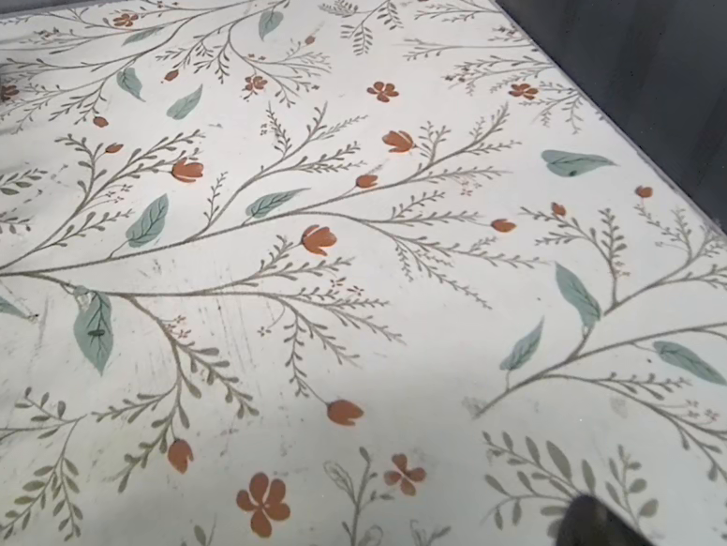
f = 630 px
What's the camera's distance to the point at (414, 247) in m? Roughly is fine. Leave out the unit. Answer: 0.28
Please tell me whether the point at (704, 418) or the point at (318, 150) is farther from the camera. Answer: point at (318, 150)
How long would a straight line from the point at (21, 393) to the point at (447, 384) be in m? Roughly is fine. Leave out the unit. Answer: 0.15
Please compute the straight-line distance between the point at (37, 224) and the point at (704, 418). Measure in m. Roughly is fine. Leave out the unit. Answer: 0.26
Can you see whether the point at (37, 224) or the point at (21, 393) is farther from the camera? Answer: point at (37, 224)
distance from camera to the point at (571, 469) in m? Roughly is fine. Leave out the unit. Answer: 0.23
Quick one: depth of the point at (447, 384) in m? Roughly is fine. Leave out the unit. Answer: 0.24
